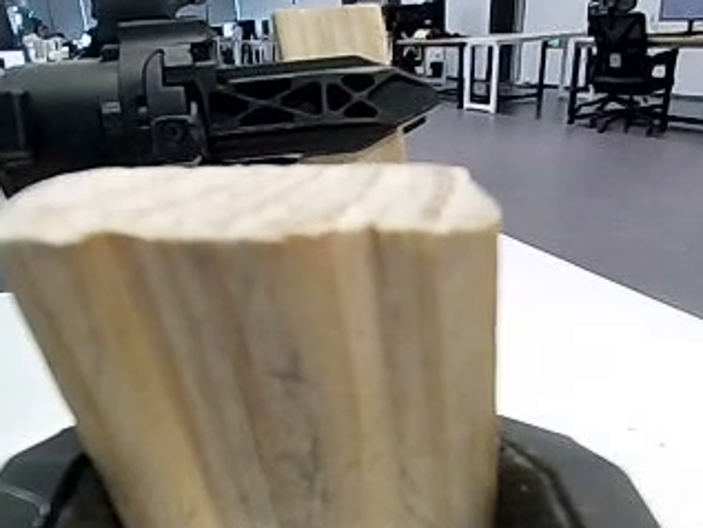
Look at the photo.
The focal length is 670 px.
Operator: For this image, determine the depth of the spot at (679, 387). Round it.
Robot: 48 centimetres.
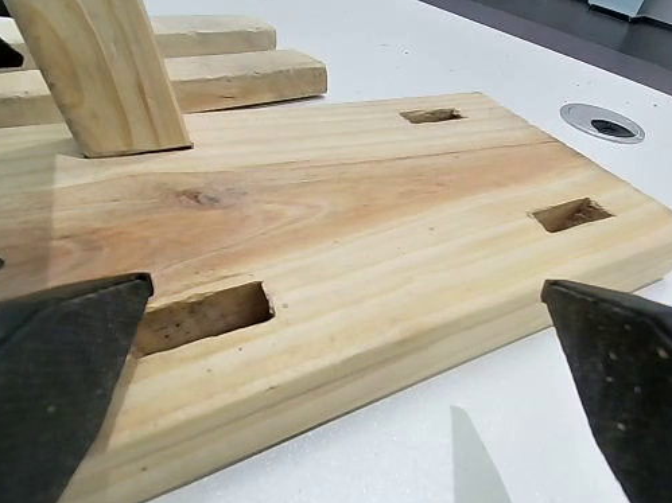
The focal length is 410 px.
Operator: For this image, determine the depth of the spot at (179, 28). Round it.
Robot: 25 centimetres.
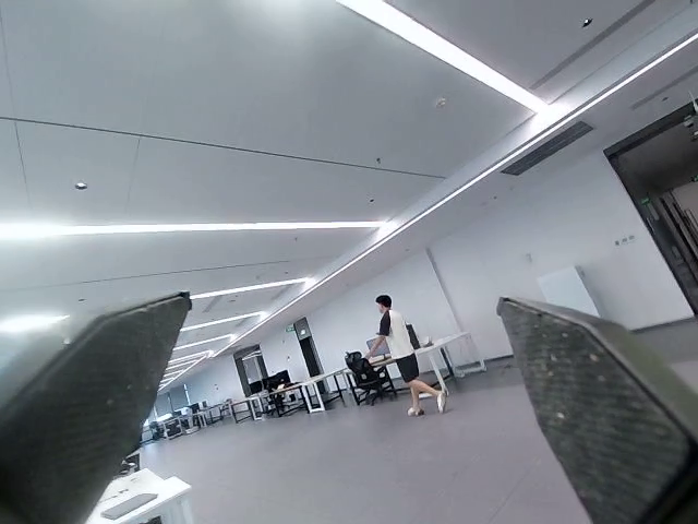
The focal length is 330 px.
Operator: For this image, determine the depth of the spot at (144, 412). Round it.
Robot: 7 centimetres.
